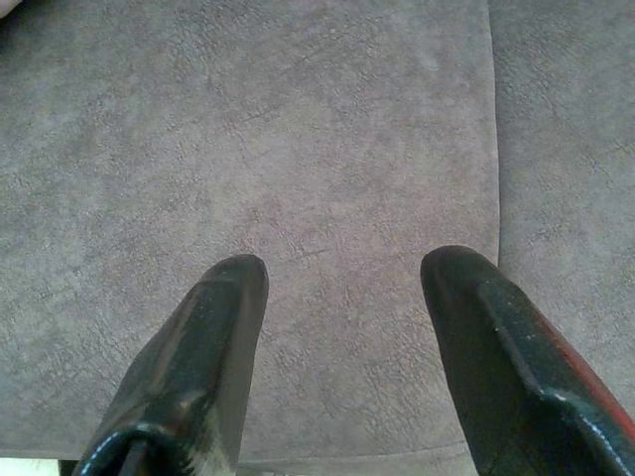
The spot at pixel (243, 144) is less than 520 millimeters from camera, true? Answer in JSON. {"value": true}
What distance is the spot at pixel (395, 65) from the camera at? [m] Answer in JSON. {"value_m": 0.257}
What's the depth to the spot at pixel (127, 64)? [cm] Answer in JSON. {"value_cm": 24.9}
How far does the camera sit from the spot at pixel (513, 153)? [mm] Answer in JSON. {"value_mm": 258}
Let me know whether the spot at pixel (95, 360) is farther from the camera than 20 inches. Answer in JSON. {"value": false}
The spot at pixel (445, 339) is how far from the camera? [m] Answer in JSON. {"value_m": 0.086}
